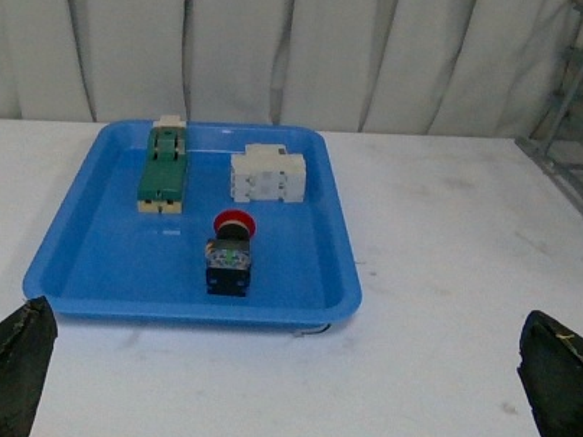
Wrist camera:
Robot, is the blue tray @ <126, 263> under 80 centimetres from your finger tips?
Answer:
Yes.
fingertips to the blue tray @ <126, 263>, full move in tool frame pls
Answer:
9.8 centimetres left, then 25.1 centimetres down, then 33.5 centimetres forward.
